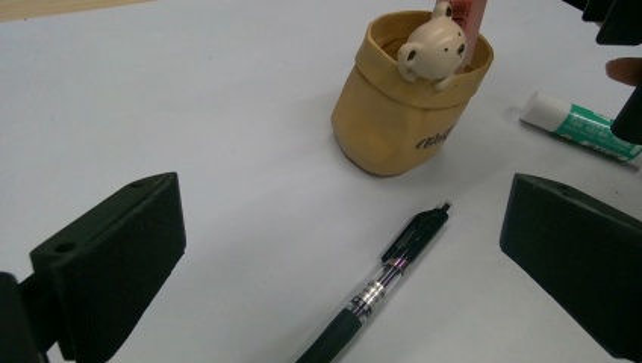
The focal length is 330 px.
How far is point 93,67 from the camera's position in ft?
0.823

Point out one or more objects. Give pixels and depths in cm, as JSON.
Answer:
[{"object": "green-and-white glue stick", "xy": [580, 127], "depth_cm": 24.8}, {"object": "cream bear", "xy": [433, 47], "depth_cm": 14.2}, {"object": "cup", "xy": [409, 97], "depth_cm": 16.9}, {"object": "black pen", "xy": [379, 285], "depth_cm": 16.4}]

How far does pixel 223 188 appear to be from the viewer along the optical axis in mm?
199

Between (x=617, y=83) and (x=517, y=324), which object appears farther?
(x=617, y=83)

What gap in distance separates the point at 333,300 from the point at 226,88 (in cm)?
17.9

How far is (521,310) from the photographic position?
0.175 m

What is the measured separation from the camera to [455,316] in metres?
0.169

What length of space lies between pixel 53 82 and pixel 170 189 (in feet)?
0.754

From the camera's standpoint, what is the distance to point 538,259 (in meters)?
0.081

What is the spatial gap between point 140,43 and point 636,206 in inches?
15.98

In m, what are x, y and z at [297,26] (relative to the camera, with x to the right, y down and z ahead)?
(-0.022, -0.154, 0.325)

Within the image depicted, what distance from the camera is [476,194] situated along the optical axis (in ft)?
0.727

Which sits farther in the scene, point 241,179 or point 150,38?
point 150,38

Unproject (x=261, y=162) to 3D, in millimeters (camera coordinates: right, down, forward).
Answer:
(-38, -12, 215)

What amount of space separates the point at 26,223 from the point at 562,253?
0.754 ft

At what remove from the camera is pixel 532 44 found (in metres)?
0.364

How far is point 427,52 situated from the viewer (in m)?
0.143

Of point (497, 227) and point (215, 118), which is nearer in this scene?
point (497, 227)
